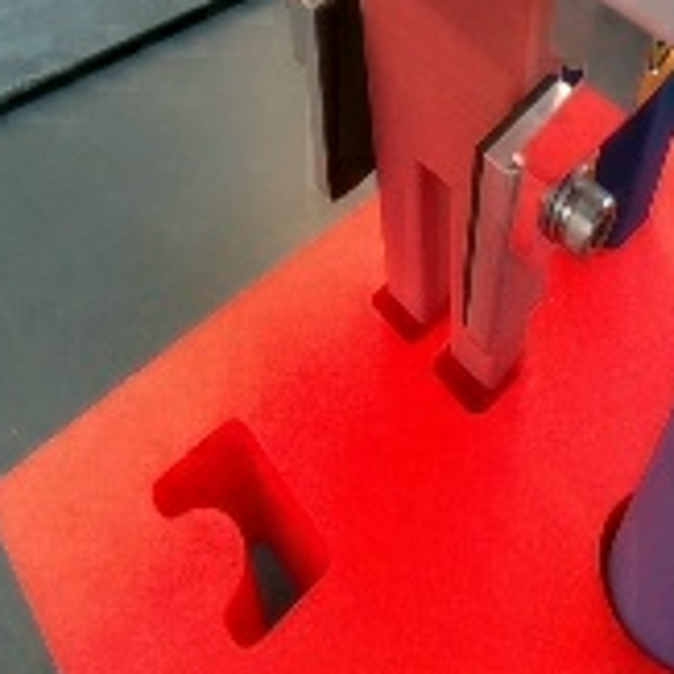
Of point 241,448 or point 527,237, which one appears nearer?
point 527,237

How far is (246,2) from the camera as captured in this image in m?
0.379

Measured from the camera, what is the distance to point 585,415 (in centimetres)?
16.6

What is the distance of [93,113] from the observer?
0.329 meters

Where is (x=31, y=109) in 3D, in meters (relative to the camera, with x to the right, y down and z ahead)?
(-0.150, -0.084, 0.333)

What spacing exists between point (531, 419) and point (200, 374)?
3.50 inches

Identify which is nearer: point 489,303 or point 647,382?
point 489,303

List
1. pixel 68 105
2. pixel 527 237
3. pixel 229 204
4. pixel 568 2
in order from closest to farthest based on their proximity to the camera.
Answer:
1. pixel 568 2
2. pixel 527 237
3. pixel 229 204
4. pixel 68 105

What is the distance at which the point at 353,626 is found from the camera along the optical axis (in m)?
0.142

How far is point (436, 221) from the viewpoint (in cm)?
15.8

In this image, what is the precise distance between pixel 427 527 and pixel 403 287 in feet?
0.162

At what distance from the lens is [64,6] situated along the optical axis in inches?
13.41

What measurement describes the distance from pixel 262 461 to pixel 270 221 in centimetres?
13.1

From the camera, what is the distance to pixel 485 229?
0.396ft

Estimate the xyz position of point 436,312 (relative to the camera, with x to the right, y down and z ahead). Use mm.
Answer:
(28, -5, 180)

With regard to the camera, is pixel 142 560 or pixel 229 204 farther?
pixel 229 204

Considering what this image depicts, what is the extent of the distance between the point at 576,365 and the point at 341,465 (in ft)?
0.226

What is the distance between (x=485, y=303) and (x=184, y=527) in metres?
0.080

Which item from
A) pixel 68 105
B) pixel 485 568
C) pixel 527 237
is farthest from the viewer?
pixel 68 105

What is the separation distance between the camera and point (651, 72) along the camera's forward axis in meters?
0.090

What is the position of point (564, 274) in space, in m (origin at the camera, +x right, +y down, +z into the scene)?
(0.069, -0.014, 0.191)

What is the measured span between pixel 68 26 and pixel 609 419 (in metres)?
0.304

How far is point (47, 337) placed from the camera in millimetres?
257
